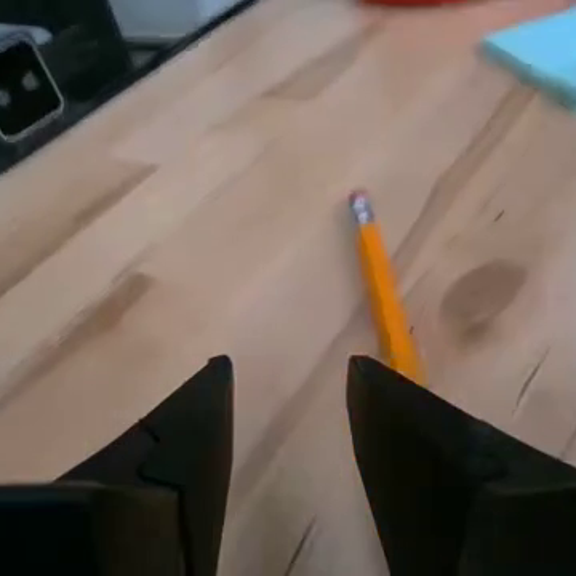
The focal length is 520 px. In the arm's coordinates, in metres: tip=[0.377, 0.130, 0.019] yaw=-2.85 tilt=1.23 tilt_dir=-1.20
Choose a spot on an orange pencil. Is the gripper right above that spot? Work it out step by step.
Orange pencil: at (380, 288)
Spot straight below the gripper: (312, 441)
Gap right in the picture ≈ 0.024 m
Gap up in the picture ≈ 0.042 m
Picture right, in the arm's axes = (cos(yaw), sin(yaw)) = (cos(-2.85), sin(-2.85)) = (-0.958, -0.287)
Picture up, in the arm's axes = (-sin(yaw), cos(yaw)) = (0.287, -0.958)
Move = gap right × picture right + gap up × picture up = 0.024 × (-0.958, -0.287) + 0.042 × (0.287, -0.958) = (-0.011, -0.047) m
Goal = tip + move = (0.377, 0.130) + (-0.011, -0.047) = (0.366, 0.083) m
Distance to move = √((-0.011)² + (-0.047)²) = 0.048 m
Lined up (within 0.02 m)? 0.048 ≥ 0.02, so no
